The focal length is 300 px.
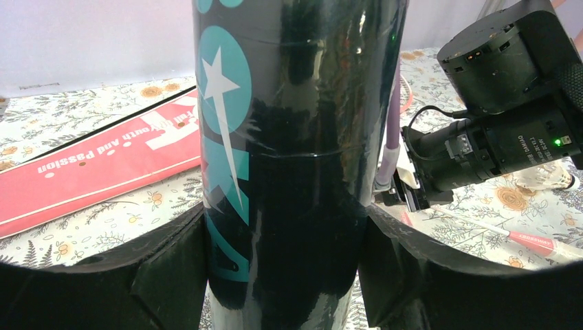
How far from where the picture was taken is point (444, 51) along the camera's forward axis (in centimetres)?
22.2

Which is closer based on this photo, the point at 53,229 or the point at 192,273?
the point at 192,273

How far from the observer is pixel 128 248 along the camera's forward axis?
0.280 feet

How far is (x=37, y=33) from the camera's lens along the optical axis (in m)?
0.50

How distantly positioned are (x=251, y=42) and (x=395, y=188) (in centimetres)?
22.4

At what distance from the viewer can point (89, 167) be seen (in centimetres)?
40.6

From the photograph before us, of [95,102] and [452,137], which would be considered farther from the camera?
[95,102]

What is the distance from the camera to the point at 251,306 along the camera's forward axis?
0.10 m

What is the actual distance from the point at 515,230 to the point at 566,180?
128 mm

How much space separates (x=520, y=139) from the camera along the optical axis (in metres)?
0.22

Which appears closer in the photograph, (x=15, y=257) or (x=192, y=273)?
(x=192, y=273)

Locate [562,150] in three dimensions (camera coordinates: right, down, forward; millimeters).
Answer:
(191, -12, 208)

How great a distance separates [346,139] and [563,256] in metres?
0.43

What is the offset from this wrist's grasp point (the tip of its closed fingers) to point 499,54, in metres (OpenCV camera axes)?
(0.136, -0.093, 0.041)

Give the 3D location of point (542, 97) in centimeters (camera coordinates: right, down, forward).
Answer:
(17.1, -4.8, 20.0)

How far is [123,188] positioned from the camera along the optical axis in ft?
1.29

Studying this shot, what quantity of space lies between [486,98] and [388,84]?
6.59 inches

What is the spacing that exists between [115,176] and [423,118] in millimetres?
535

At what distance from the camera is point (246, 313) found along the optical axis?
0.354 ft

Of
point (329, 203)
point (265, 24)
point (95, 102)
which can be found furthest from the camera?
point (95, 102)

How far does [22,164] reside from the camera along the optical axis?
1.326ft

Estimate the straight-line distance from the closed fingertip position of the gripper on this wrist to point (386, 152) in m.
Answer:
0.11

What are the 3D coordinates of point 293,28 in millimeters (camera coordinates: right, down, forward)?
(0, -33, 69)

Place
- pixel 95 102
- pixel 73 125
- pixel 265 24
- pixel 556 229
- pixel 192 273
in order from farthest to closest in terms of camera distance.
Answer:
pixel 95 102 > pixel 73 125 > pixel 556 229 > pixel 192 273 > pixel 265 24

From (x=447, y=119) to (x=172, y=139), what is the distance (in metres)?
0.50

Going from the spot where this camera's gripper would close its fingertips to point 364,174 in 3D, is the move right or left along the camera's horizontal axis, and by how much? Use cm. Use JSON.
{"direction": "right", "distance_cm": 2.5}

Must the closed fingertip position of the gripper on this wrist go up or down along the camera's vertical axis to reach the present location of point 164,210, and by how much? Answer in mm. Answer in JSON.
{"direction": "down", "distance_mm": 38}
